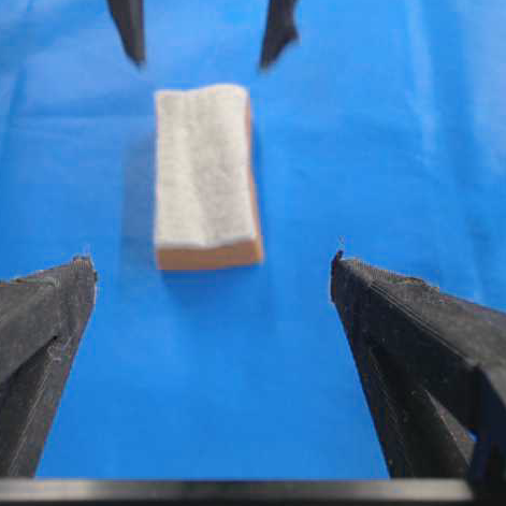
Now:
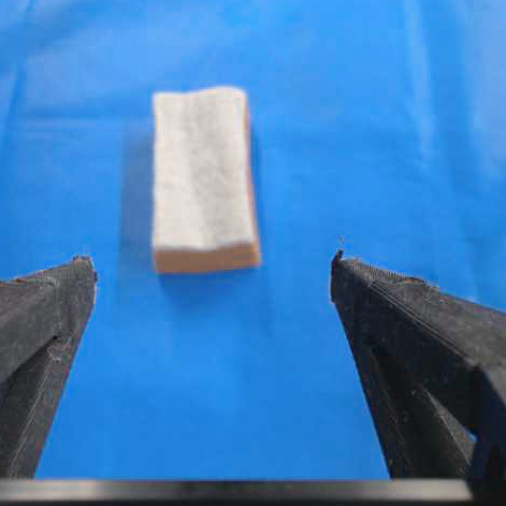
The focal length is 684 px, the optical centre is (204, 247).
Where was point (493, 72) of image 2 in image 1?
[495, 69]
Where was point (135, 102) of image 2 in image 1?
[137, 101]
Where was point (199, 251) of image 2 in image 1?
[200, 249]
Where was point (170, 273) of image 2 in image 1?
[172, 271]
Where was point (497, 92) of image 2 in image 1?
[499, 89]
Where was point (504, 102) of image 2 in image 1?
out of view
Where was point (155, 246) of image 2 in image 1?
[156, 244]
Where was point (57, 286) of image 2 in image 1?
on the gripper
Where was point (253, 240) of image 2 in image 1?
[254, 237]
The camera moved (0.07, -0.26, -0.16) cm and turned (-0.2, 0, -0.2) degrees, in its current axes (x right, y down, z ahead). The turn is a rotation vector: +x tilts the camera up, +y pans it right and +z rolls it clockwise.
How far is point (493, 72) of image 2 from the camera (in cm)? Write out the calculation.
In image 1: (495, 69)
Lens distortion: small
Corrected for the turn = (495, 69) rotated by (0.2, 0, 0.2) degrees = (496, 67)
Disparity in y = 67 - 72 = -5 px, too small to triangulate
Depth by eye ≈ 43.3 cm
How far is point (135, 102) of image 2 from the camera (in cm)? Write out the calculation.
In image 1: (137, 101)
Lens distortion: small
Corrected for the turn = (137, 101) rotated by (0.2, 0, 0.2) degrees = (137, 98)
Disparity in y = 98 - 102 = -4 px, too small to triangulate
Depth by eye ≈ 45.1 cm
